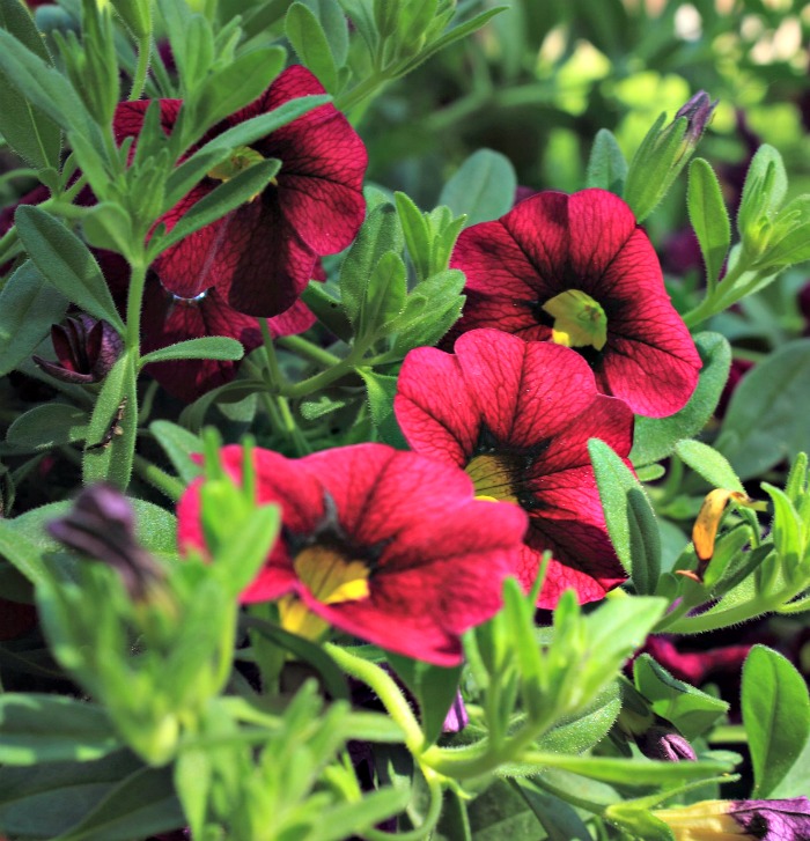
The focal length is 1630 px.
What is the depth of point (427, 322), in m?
0.171
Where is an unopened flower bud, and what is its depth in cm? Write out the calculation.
Position in the image: (665, 154)
Edges: (631, 206), (706, 94)
Apparent span = √((706 - 631)² + (206 - 94)²) = 135 px
Actual span ≈ 1.6 cm
Distance = focal length · actual span / apparent span = 1630 · 1.6 / 135 = 19.3 cm
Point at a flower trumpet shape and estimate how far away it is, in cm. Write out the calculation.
Position in the image: (375, 545)
Edges: (184, 496), (510, 573)
Apparent span = √((510 - 184)² + (573 - 496)²) = 335 px
Actual span ≈ 3.0 cm
Distance = focal length · actual span / apparent span = 1630 · 3.0 / 335 = 14.6 cm
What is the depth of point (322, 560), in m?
0.150
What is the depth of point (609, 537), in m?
0.167
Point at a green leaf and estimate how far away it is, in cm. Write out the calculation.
Position in the image: (633, 768)
Edges: (531, 761), (728, 771)
Apparent span = √((728 - 531)² + (771 - 761)²) = 197 px
Actual span ≈ 1.7 cm
Distance = focal length · actual span / apparent span = 1630 · 1.7 / 197 = 14.1 cm
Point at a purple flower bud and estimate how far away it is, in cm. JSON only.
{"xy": [108, 537], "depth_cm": 12.4}
